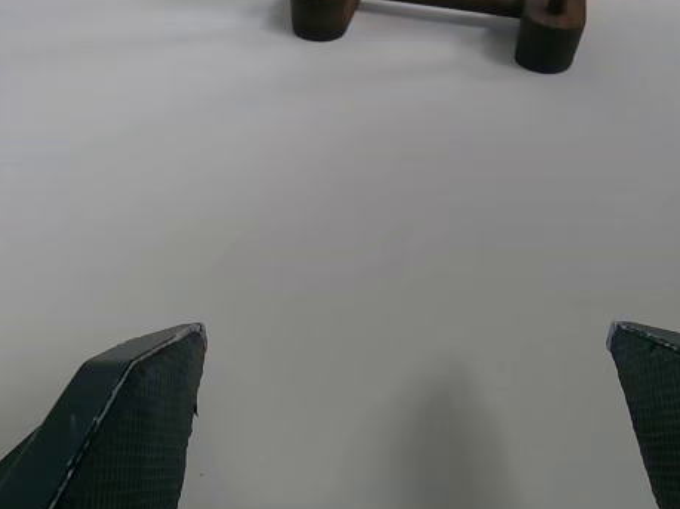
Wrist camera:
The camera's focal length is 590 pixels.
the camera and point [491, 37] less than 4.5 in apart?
Nope

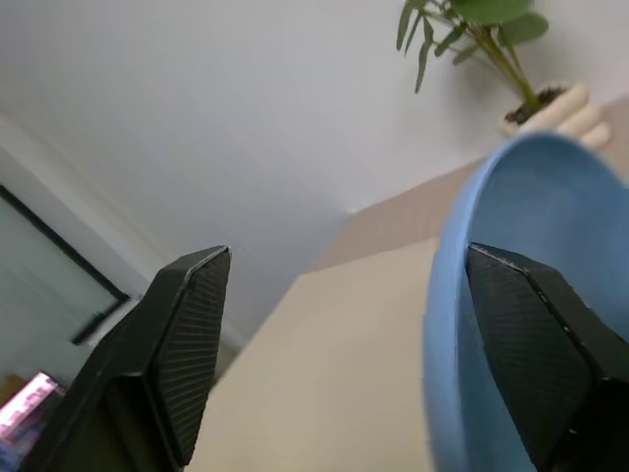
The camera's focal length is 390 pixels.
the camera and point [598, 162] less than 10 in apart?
Yep

